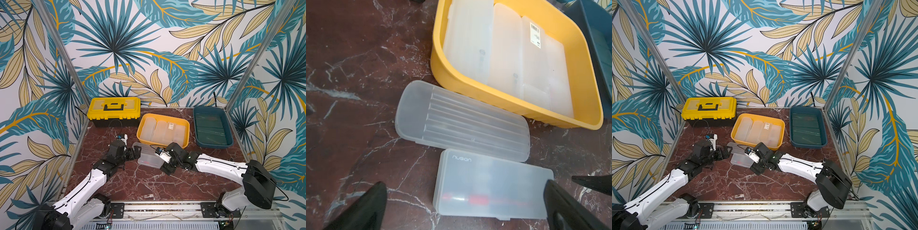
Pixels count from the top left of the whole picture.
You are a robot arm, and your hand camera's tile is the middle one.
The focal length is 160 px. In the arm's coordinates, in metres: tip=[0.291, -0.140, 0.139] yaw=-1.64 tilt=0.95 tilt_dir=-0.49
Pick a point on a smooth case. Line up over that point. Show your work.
Smooth case: pixel (491, 191)
Spot straight below the gripper: (414, 174)
Gap right in the image: about 0.100 m
Gap up in the image: about -0.023 m
Image right, in the arm's axes = (cos(yaw), sin(yaw)) = (cos(-1.64), sin(-1.64)) = (-0.069, -0.998)
Image up, in the arm's axes = (-sin(yaw), cos(yaw)) = (0.998, -0.069)
Move = gap right * image right + gap up * image up = 0.100 * (-0.069, -0.998) + (-0.023) * (0.998, -0.069) = (-0.030, -0.098) m
New position = tip + move = (0.291, -0.140) + (-0.030, -0.098) = (0.261, -0.238) m
Distance to move = sqrt((-0.030)^2 + (-0.098)^2) = 0.102 m
Lined up before the move (within 0.02 m)? 0.102 >= 0.02, so no
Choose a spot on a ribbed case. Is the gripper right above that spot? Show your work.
Ribbed case: pixel (461, 125)
Spot straight below the gripper: (414, 174)
Gap right in the image: about 0.056 m
Gap up in the image: about 0.060 m
Image right, in the arm's axes = (cos(yaw), sin(yaw)) = (cos(-1.64), sin(-1.64)) = (-0.069, -0.998)
Image up, in the arm's axes = (-sin(yaw), cos(yaw)) = (0.998, -0.069)
Move = gap right * image right + gap up * image up = 0.056 * (-0.069, -0.998) + 0.060 * (0.998, -0.069) = (0.056, -0.060) m
New position = tip + move = (0.291, -0.140) + (0.056, -0.060) = (0.347, -0.200) m
Distance to move = sqrt(0.056^2 + (-0.060)^2) = 0.082 m
Lined up (within 0.02 m)? 0.082 >= 0.02, so no
